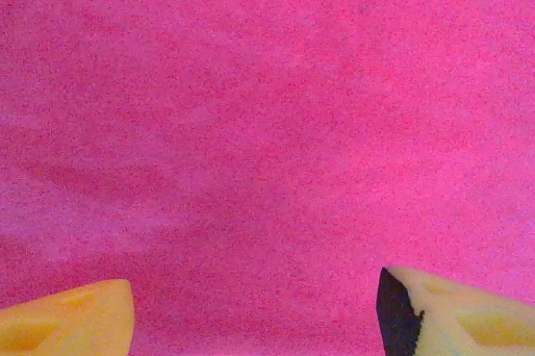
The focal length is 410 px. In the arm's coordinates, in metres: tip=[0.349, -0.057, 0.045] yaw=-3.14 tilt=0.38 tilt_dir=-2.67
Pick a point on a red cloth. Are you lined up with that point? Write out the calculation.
Red cloth: pixel (236, 100)
Going straight down, the gripper lands at: (216, 221)
Offset right in the picture ≈ 0.008 m
Offset up in the picture ≈ 0.037 m
Picture right, in the arm's axes = (cos(yaw), sin(yaw)) = (cos(-3.14), sin(-3.14)) = (-1.000, -0.002)
Picture up, in the arm's axes = (-sin(yaw), cos(yaw)) = (0.002, -1.000)
Move = offset right * picture right + offset up * picture up = 0.008 * (-1.000, -0.002) + 0.037 * (0.002, -1.000) = (-0.008, -0.037) m
Goal = tip + move = (0.349, -0.057) + (-0.008, -0.037) = (0.341, -0.094) m
Distance to move = sqrt((-0.008)^2 + (-0.037)^2) = 0.038 m
Lined up (within 0.02 m)? 0.038 >= 0.02, so no
